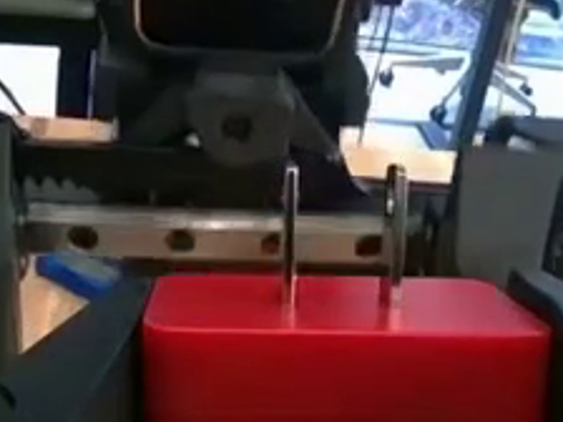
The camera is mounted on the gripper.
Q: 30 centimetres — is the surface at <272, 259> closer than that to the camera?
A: Yes
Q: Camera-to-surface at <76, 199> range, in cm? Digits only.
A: 16.7
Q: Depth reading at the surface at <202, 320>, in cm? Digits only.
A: 8.8
